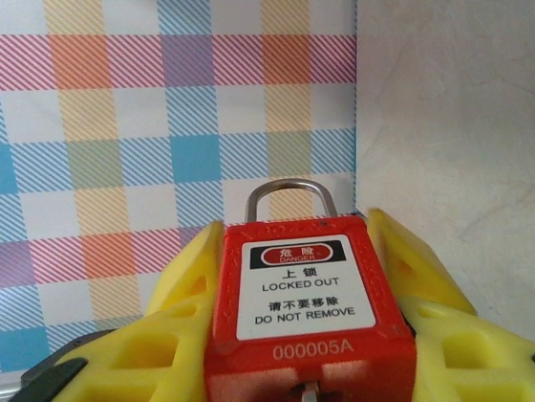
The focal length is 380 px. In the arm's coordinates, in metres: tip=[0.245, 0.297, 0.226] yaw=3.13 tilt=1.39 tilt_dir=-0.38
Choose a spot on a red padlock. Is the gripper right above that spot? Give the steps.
Red padlock: pixel (315, 311)
Going straight down, the gripper lands at: (441, 301)
Gap right in the image: about 0.018 m (measured parallel to the ground, though from here the point appears left of the landing spot)
Gap up in the image: about 0.009 m (measured parallel to the ground, though from here the point appears below the landing spot)
Image right, in the arm's axes = (cos(yaw), sin(yaw)) = (cos(3.13), sin(3.13)) = (-1.000, 0.012)
Image up, in the arm's axes = (-sin(yaw), cos(yaw)) = (-0.012, -1.000)
Move = gap right * image right + gap up * image up = 0.018 * (-1.000, 0.012) + 0.009 * (-0.012, -1.000) = (-0.018, -0.009) m
New position = tip + move = (0.245, 0.297) + (-0.018, -0.009) = (0.227, 0.288) m
Distance to move = sqrt((-0.018)^2 + (-0.009)^2) = 0.02012 m
Lined up (within 0.02 m)? 0.02012 >= 0.02, so no
